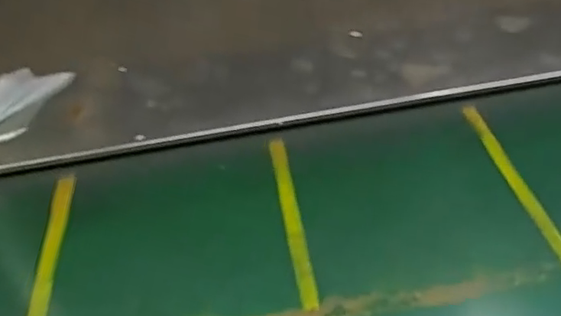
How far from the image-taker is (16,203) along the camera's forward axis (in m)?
0.986

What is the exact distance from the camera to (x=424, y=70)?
1.071 meters

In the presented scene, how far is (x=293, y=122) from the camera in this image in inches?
39.02

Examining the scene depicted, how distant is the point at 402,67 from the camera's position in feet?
3.598

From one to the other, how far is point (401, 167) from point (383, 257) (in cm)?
15.6

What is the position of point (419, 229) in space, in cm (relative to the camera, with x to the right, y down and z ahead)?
(20.1, 10.3, 84.0)

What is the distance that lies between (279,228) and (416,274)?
0.219 m

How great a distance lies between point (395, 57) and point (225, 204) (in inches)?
17.40

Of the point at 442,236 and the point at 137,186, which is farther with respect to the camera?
the point at 137,186

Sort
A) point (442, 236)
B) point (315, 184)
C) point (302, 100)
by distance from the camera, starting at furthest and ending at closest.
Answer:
point (302, 100)
point (315, 184)
point (442, 236)

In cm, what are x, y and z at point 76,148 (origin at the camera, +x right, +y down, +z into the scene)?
(-33.2, -1.5, 101.1)

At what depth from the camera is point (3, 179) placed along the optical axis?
99.3cm

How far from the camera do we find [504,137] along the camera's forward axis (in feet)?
3.525

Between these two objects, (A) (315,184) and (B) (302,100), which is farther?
(B) (302,100)

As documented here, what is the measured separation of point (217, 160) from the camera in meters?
0.963

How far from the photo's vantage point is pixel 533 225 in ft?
2.570

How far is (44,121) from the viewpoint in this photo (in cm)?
107.7

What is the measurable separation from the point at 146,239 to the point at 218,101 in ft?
0.966

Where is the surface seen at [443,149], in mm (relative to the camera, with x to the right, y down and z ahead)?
(257, -13, 911)

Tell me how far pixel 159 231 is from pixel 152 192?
0.069 meters

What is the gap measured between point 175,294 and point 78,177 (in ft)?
0.873

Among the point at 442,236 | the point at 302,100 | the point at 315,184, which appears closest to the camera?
the point at 442,236

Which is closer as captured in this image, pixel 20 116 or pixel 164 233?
pixel 164 233
